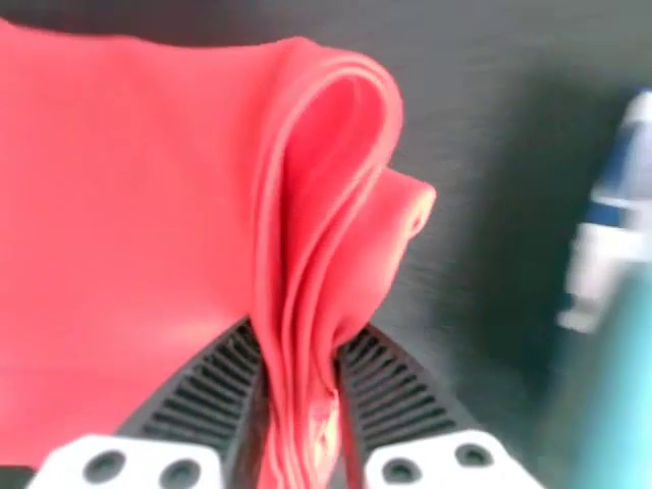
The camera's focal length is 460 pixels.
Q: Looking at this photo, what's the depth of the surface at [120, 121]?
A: I'd estimate 0.165 m.
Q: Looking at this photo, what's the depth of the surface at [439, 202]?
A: I'd estimate 0.182 m.
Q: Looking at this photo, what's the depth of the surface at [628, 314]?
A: I'd estimate 0.140 m.
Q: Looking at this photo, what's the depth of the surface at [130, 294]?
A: I'd estimate 0.174 m.
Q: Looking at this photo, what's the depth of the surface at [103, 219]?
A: I'd estimate 0.170 m.
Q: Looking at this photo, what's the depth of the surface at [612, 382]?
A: I'd estimate 0.136 m.
